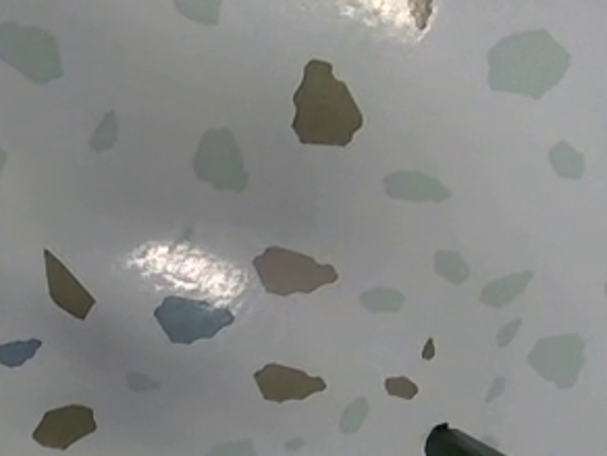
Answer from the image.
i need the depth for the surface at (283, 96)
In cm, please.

18.1

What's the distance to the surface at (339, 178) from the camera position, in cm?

19.1

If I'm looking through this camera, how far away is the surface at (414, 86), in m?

0.189

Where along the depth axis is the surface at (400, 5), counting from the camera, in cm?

18.2

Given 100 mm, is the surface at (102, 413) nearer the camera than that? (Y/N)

N

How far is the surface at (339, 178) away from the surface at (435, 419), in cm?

7.7

